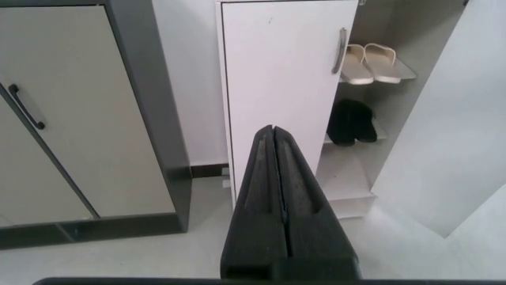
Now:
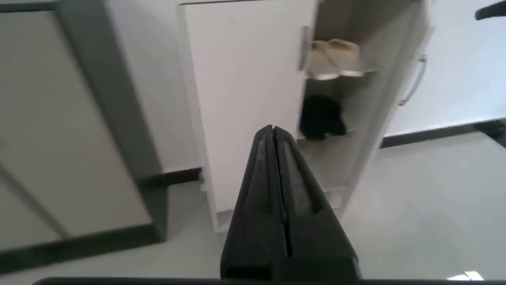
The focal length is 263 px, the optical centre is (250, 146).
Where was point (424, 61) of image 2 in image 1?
hidden
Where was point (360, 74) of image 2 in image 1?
[396, 80]
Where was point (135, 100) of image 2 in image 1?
[169, 93]
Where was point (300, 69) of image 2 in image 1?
[334, 72]
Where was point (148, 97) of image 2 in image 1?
[181, 92]
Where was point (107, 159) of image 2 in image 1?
[141, 148]
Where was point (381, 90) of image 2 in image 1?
[417, 98]
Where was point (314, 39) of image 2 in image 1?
[350, 42]
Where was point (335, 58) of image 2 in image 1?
[371, 63]
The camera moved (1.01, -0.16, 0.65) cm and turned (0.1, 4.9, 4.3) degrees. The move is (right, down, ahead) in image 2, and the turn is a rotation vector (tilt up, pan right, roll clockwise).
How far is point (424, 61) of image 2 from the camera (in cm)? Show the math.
Same point in image 1: hidden, so can't triangulate
Estimated depth: about 89.6 cm
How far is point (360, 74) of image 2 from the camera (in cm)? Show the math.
Same point in image 1: (396, 80)
Lens distortion: small
Without the rotation = (396, 80) rotated by (-0.1, -4.9, -4.3) degrees = (363, 74)
Disparity in x = 363 - 360 = 3 px, too small to triangulate
Estimated depth: about 58.9 cm
